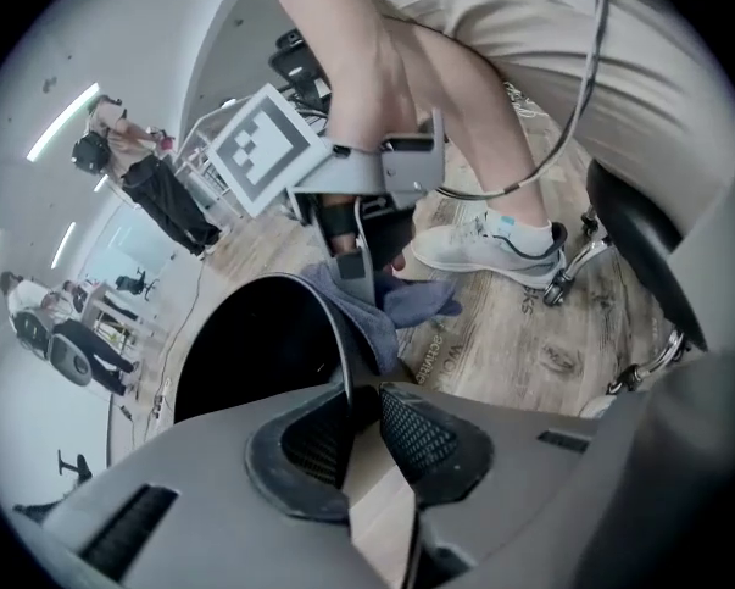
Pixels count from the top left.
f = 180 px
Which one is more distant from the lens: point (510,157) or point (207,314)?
Point (207,314)

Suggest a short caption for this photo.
Handling a cloth with grippers indoors

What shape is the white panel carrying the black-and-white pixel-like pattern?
The panel is square.

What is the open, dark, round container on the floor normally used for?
It looks like a bin, which is normally used for holding rubbish or other items.

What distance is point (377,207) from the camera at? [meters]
0.171 metres

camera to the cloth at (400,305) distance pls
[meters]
0.166 metres

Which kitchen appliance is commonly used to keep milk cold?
A refrigerator

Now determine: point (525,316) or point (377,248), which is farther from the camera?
Point (525,316)

